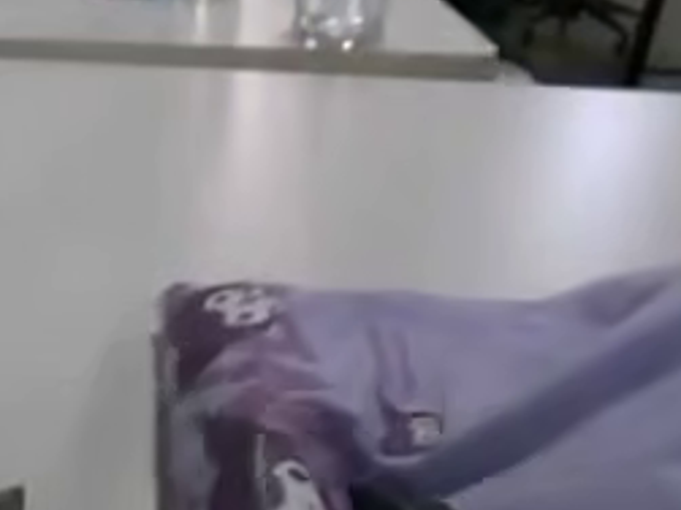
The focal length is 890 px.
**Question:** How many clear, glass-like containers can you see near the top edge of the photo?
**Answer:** Just one

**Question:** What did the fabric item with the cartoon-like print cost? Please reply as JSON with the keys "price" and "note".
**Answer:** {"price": null, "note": "The photo doesn't show what it cost, so I can't tell."}

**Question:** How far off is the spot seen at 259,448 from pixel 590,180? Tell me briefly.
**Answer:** Roughly 0.285 metres in a straight line.

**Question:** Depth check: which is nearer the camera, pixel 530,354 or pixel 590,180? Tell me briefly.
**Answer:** Pixel 530,354, I think.

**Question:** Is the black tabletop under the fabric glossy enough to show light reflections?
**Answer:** The tabletop is actually white or pale grey, not black, and it does show soft light reflections.

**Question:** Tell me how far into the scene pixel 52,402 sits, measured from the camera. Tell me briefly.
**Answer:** 0.269 metres or so.

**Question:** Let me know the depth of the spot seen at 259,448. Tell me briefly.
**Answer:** 0.251 metres.

